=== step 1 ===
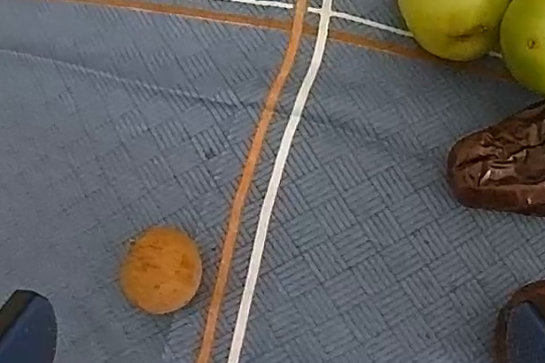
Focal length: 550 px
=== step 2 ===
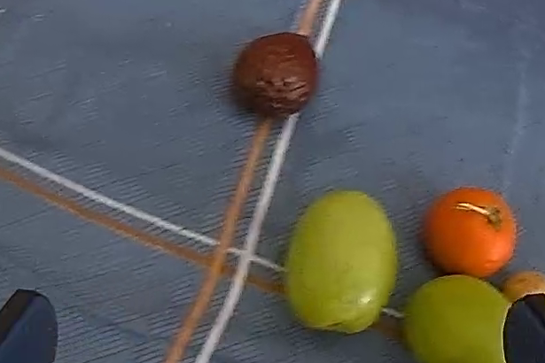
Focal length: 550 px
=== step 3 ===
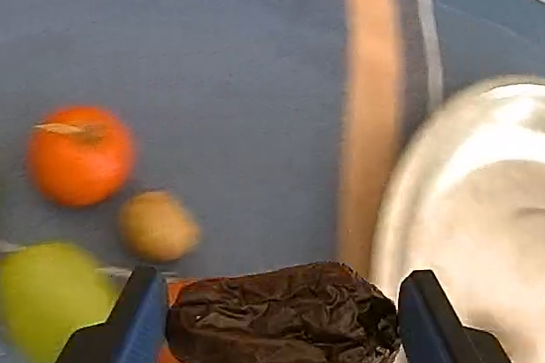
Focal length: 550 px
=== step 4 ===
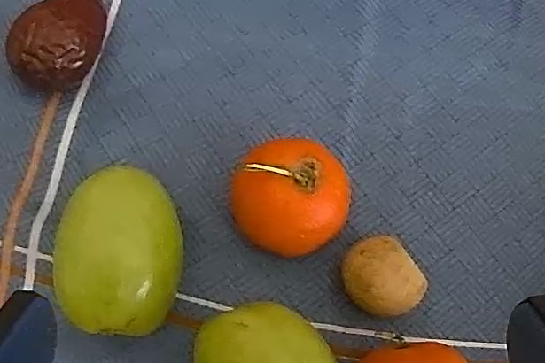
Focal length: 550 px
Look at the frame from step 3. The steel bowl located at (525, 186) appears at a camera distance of 25.8 cm.
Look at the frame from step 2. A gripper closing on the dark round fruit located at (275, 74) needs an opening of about 3.5 cm.
